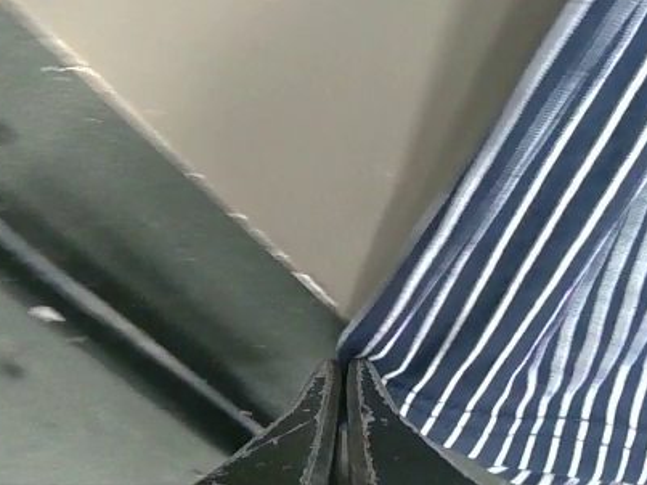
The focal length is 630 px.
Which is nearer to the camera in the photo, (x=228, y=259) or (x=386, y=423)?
(x=386, y=423)

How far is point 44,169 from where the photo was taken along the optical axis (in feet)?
0.427

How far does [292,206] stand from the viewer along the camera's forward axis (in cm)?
12.9

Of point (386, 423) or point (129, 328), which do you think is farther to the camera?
point (129, 328)

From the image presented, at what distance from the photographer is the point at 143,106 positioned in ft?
0.391

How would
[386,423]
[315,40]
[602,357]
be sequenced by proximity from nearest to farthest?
[386,423] → [315,40] → [602,357]

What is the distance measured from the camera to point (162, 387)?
14.0 cm

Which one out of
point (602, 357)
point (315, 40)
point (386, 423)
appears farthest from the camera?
point (602, 357)

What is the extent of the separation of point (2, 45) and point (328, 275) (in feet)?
0.245

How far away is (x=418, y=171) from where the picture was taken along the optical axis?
13.0 centimetres

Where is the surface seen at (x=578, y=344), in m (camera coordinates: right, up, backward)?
(0.060, -0.024, -0.142)

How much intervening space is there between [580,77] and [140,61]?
85 mm

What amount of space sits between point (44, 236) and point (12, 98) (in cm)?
2.7

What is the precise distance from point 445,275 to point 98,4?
3.29 inches

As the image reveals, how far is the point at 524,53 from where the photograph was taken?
12.6 cm

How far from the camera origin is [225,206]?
0.127 meters

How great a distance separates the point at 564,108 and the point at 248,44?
2.51 inches

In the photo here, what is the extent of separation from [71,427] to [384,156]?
0.087m

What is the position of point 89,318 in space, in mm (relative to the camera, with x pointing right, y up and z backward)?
(-49, -16, -135)

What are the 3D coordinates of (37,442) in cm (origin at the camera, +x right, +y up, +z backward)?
(-6.0, -4.2, -13.4)

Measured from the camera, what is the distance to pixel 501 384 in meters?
0.142

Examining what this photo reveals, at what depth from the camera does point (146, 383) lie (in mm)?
138
